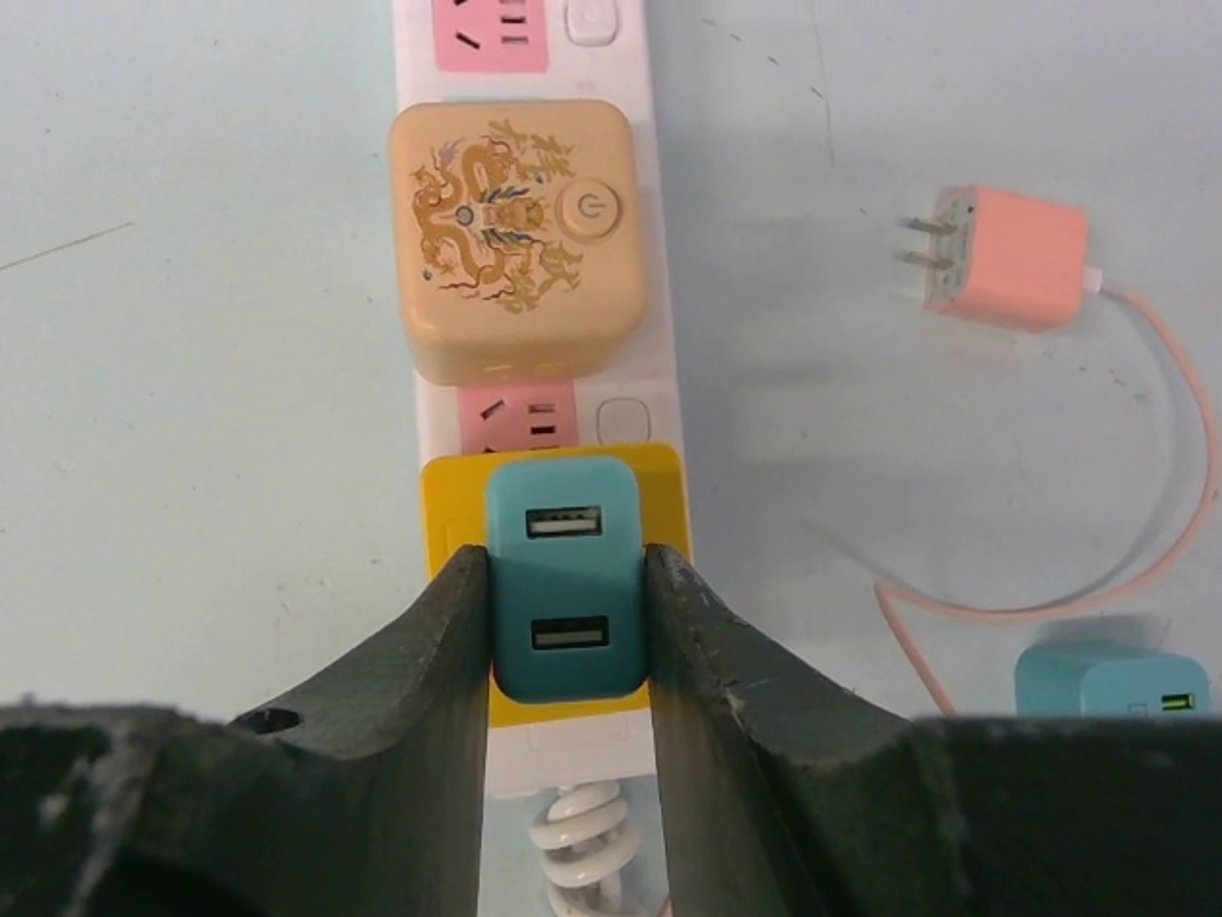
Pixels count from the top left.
Splitting the picture with one vertical line so the white power strip and the plug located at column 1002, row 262 land on different sides, which side gets the plug: right or left?
Answer:
Right
Suppose the plug gets bumped leftward in the photo. Does that move it toward the centre?
Answer:
Yes
In a camera frame with z pointing forward, is the z-offset from the plug to the blue USB block located at column 563, row 502 positive or negative?
Answer:
Negative
